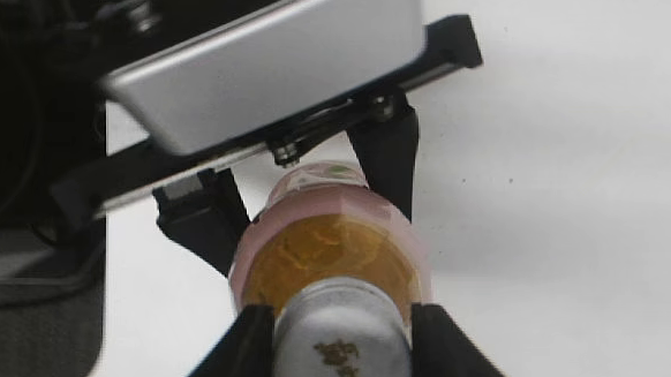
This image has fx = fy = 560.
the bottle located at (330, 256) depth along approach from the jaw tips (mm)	25
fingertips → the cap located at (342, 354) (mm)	14
